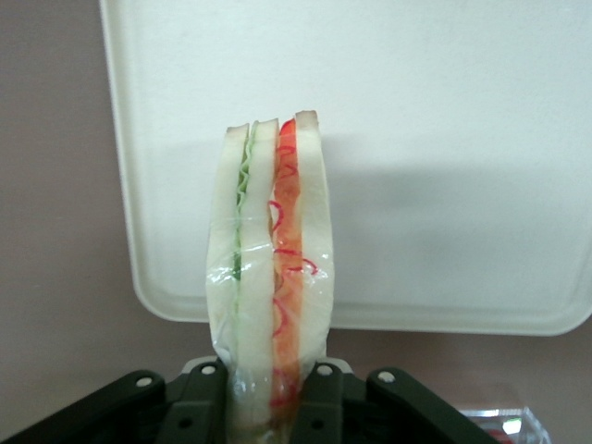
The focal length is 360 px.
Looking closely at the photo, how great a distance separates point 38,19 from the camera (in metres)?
0.24

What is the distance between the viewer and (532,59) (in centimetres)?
24.1

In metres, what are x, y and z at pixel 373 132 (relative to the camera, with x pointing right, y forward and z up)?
(0.054, 0.257, 0.068)

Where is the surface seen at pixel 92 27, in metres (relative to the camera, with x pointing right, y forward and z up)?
(-0.138, 0.239, 0.134)

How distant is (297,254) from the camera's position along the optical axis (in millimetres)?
127

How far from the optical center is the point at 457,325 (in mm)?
309

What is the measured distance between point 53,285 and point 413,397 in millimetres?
316

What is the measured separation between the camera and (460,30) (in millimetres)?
236

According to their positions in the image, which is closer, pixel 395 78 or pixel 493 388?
pixel 395 78

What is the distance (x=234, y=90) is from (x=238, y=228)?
15.3cm

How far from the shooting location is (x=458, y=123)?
255 millimetres

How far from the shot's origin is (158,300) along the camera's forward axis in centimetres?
30.3

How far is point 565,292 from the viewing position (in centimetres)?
30.0

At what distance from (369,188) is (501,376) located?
22.4 centimetres

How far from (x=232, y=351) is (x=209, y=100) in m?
0.19

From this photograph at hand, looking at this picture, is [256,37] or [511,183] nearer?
[256,37]

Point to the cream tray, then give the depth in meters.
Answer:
[444, 139], 0.259 meters

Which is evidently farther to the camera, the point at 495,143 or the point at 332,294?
the point at 495,143
